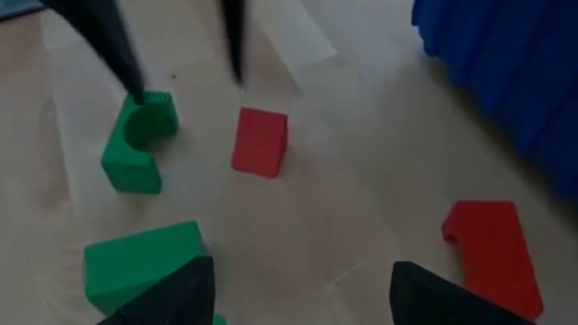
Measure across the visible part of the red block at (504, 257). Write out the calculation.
Real size: about 3.3 cm
Edges: (464, 270), (527, 251)
Size in the image = sqrt((527 - 464)^2 + (270 - 251)^2) = 66 px
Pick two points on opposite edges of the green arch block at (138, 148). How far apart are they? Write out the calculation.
Real size: about 6.8 cm
Edges: (125, 192), (155, 91)
Size in the image = sqrt((155 - 125)^2 + (192 - 91)^2) = 105 px
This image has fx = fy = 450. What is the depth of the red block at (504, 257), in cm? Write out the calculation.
Depth = focal length * real size / size in the image = 450 * 3.3 / 66 = 22.5 cm
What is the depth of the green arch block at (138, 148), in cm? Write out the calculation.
Depth = focal length * real size / size in the image = 450 * 6.8 / 105 = 29.1 cm
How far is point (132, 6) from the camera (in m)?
0.40
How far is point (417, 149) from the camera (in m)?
0.30
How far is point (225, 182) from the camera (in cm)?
28.8
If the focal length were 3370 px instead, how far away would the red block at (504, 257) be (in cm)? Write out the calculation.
Depth = focal length * real size / size in the image = 3370 * 3.3 / 66 = 168.5 cm
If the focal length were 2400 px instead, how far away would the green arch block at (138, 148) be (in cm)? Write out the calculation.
Depth = focal length * real size / size in the image = 2400 * 6.8 / 105 = 155.4 cm
